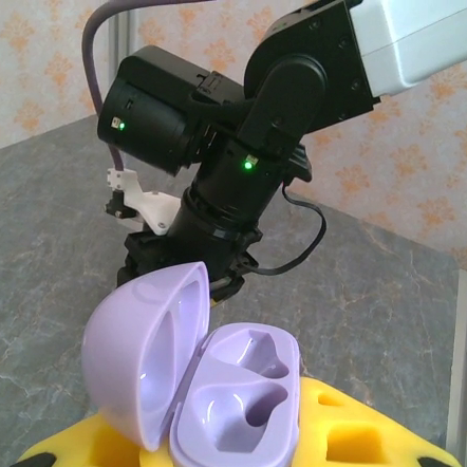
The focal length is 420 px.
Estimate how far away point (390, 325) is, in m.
0.492
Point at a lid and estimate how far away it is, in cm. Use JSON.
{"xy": [143, 335], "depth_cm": 6.1}
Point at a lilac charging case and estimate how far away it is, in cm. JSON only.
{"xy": [220, 391], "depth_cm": 7.2}
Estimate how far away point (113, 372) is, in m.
0.059
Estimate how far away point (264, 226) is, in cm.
60.8
